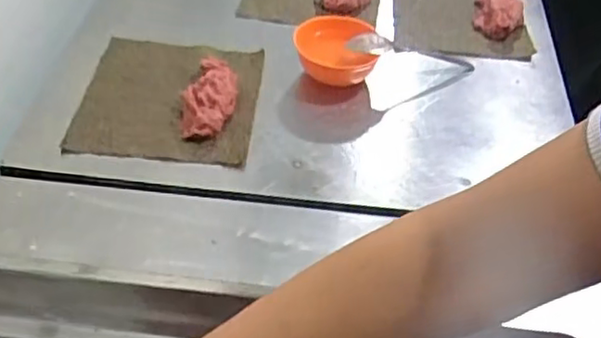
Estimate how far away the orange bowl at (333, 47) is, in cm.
79.7
